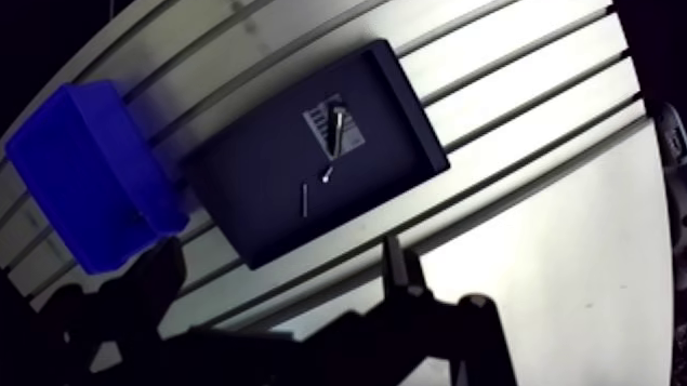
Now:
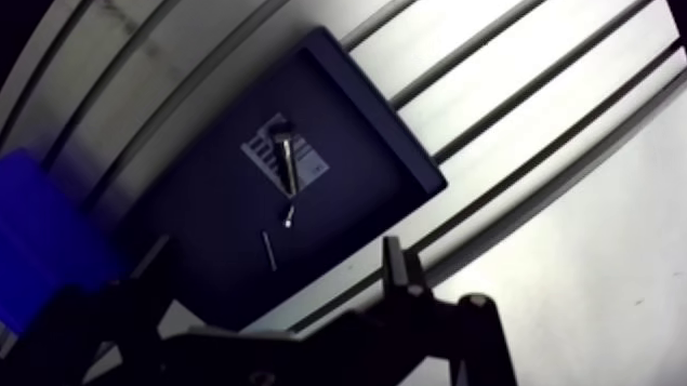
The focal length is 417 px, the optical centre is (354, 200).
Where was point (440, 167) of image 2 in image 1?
[448, 155]
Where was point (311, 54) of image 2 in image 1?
[373, 56]
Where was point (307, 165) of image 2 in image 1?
[349, 137]
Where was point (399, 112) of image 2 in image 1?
[426, 109]
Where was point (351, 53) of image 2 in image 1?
[400, 60]
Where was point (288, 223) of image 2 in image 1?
[325, 179]
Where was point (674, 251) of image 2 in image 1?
[623, 265]
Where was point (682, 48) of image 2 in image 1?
[641, 99]
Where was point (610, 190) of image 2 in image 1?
[572, 200]
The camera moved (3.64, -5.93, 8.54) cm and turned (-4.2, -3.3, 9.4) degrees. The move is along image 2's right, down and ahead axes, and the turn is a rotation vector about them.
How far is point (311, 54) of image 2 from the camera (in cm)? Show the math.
In image 1: (373, 56)
Lens distortion: too large to triangulate
Depth ≈ 24.1 cm
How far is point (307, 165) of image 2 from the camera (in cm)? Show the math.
In image 1: (349, 137)
Lens distortion: small
Without the rotation = (349, 137) rotated by (4.2, 3.3, -9.4) degrees = (360, 105)
Shift in y = 105 - 165 = -60 px
Pixels from centre = 105 - 200 = -95 px
Depth = (focal length × move down - pixels from centre × move ahead) / shift = (417 × (-5.93) - (-95) × 8.54) / (-60) = (-2472.81 - (-811.3)) / (-60) = -1661.51 / (-60) = 27.7 cm
